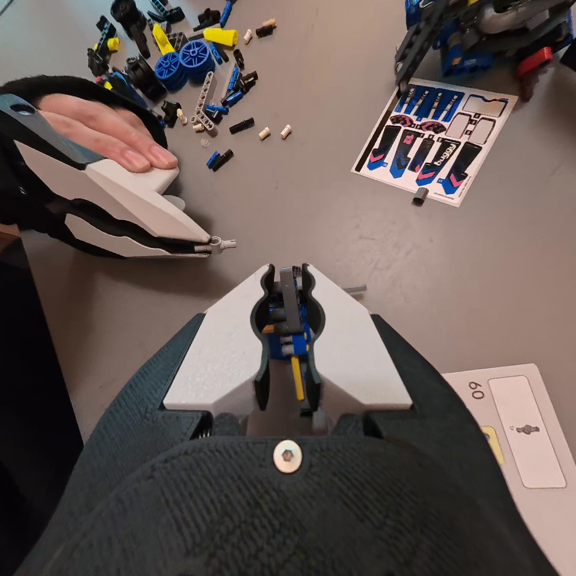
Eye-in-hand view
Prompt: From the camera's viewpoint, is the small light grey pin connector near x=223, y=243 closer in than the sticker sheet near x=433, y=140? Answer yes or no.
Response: yes

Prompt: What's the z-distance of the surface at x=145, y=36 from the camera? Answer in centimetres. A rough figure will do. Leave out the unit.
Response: 28

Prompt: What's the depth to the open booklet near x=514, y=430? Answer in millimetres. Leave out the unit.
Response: 134

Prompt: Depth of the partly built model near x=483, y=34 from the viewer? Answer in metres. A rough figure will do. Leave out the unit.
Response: 0.15

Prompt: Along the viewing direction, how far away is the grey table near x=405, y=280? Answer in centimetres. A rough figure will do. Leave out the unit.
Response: 16

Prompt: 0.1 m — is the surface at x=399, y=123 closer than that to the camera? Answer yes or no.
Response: no

